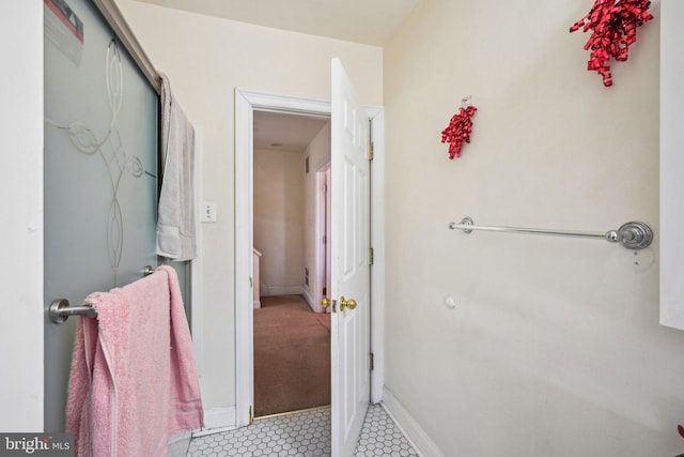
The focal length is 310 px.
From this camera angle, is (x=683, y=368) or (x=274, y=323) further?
(x=274, y=323)

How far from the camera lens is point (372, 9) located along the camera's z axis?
167 centimetres

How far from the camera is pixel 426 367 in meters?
1.57

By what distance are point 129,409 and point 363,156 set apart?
60.8 inches

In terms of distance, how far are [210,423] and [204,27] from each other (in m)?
2.23

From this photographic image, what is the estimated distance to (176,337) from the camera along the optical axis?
1109mm

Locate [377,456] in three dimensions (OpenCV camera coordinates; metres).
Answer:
(0.18, 1.16, 1.59)

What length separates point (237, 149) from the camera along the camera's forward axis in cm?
181

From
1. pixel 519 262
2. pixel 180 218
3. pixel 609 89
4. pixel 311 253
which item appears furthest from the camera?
pixel 311 253

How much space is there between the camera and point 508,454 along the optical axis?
109 cm

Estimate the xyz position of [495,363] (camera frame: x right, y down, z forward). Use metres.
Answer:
(0.56, 0.49, 1.15)

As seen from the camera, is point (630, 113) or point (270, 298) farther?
point (270, 298)

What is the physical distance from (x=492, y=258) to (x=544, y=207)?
0.91 feet

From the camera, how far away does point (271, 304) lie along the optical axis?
4.65 metres

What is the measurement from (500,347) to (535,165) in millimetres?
639

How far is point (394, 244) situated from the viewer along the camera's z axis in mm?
1910

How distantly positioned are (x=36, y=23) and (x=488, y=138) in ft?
4.03

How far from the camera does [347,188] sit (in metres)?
1.45

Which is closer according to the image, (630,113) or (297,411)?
(630,113)

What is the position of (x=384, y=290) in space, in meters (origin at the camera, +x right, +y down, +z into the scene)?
(0.27, 0.40, 2.04)

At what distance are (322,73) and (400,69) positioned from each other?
1.56ft

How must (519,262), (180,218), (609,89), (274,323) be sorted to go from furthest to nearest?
(274,323)
(180,218)
(519,262)
(609,89)

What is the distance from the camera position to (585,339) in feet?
2.77
